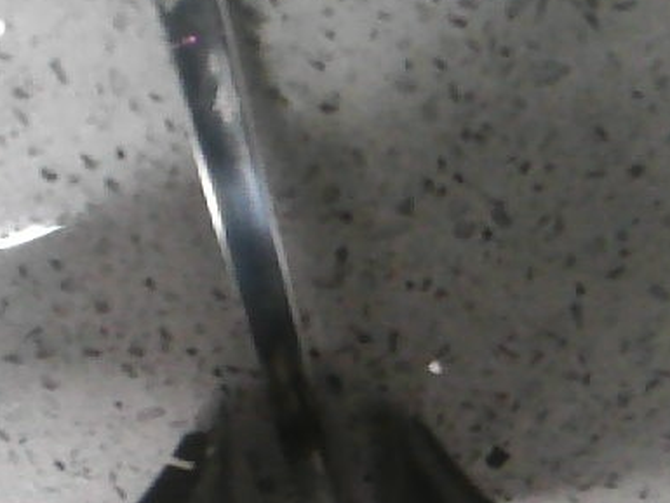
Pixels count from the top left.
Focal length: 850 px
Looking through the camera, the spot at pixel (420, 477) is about 9.7 cm away.
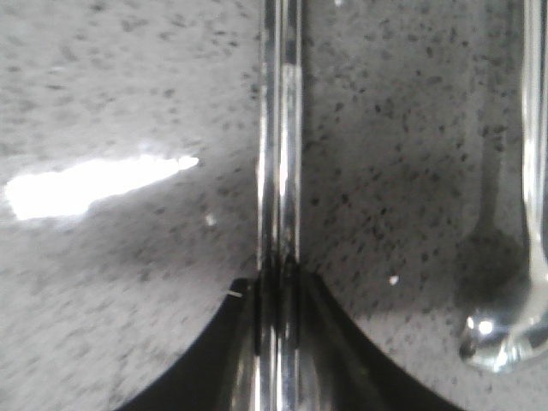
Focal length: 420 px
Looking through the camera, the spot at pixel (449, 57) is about 11.0 cm away.
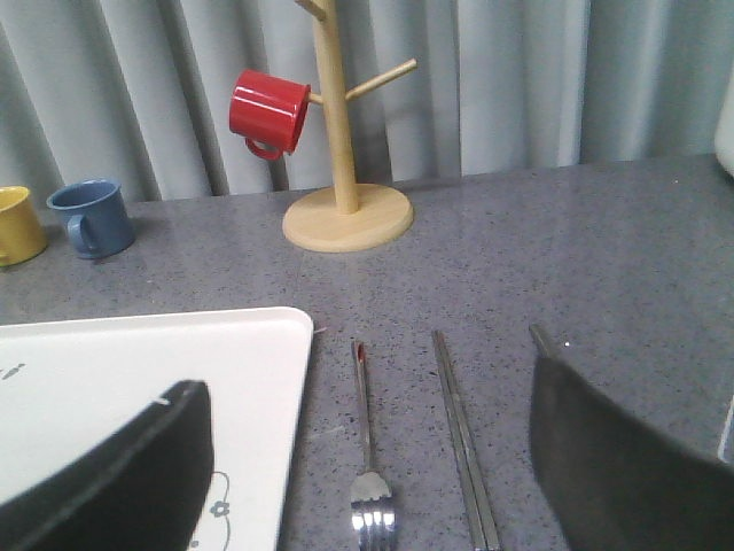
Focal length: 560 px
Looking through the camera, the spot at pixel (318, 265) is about 56.7 cm away.
